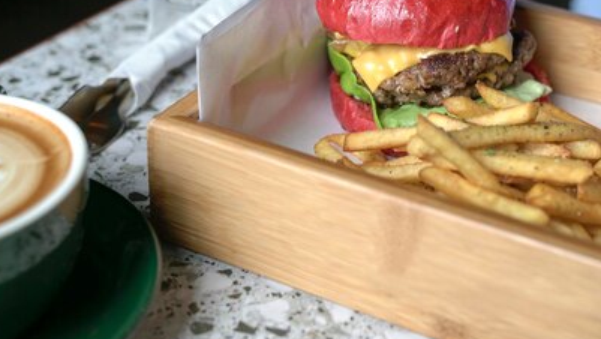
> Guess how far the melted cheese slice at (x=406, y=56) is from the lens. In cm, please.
76.4
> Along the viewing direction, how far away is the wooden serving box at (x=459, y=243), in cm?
61.2
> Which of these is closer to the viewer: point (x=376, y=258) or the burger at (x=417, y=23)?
point (x=376, y=258)
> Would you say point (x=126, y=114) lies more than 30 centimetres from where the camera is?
Yes
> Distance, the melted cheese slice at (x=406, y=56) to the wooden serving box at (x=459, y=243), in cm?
17.4
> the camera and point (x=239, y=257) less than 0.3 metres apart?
No
